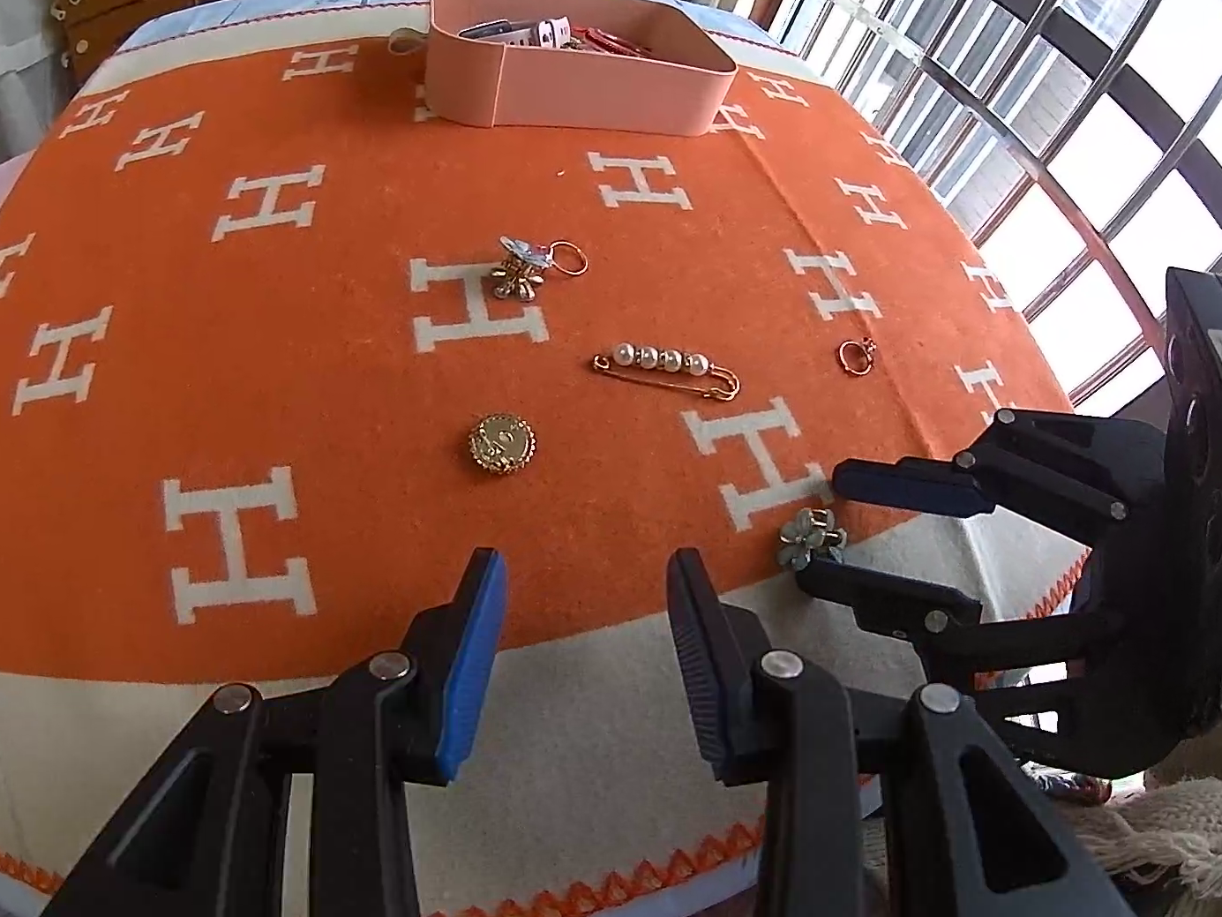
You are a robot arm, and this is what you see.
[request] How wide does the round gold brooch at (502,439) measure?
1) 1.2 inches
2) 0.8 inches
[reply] 2
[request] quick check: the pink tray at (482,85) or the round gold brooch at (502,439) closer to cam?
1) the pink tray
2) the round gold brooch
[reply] 2
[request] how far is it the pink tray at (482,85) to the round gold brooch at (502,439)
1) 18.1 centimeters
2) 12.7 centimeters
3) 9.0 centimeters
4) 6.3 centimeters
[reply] 1
